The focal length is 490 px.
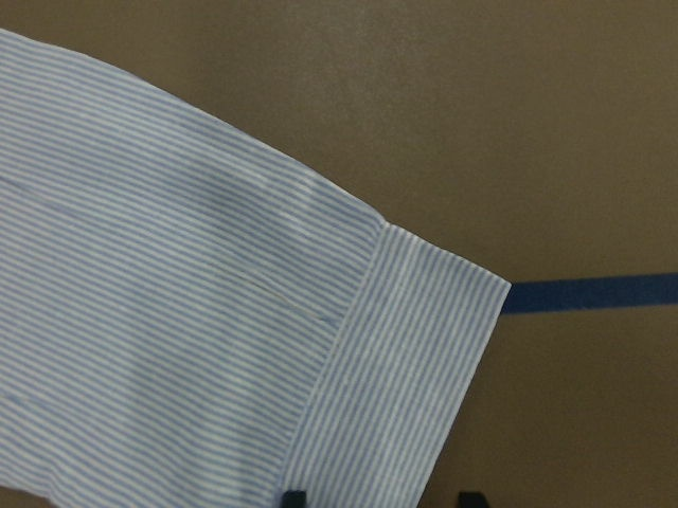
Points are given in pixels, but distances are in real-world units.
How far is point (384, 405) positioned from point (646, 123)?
0.412 feet

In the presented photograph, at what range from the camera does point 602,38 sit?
0.540 ft

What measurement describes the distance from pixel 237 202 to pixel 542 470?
0.127m

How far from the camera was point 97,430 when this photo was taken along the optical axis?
156 mm

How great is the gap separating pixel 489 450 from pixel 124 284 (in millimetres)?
129

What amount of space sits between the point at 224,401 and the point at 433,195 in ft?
0.311

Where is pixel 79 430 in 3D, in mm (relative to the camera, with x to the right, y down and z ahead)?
(-83, 57, 156)

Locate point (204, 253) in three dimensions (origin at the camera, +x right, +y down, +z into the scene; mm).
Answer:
(-45, 0, 163)

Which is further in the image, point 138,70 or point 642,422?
point 138,70

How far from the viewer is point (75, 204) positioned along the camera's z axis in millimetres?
167

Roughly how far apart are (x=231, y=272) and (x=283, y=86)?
6.6 cm

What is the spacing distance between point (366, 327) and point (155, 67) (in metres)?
0.116

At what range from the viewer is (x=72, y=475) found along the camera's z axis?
0.503 ft

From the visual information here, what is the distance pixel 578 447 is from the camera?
150 mm

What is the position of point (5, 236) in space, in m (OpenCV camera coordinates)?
(-0.114, -0.005, 0.166)

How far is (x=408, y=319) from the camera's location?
0.514ft

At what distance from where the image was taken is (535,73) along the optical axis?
16.4cm

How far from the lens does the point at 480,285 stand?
0.155 meters

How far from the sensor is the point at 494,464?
150 millimetres
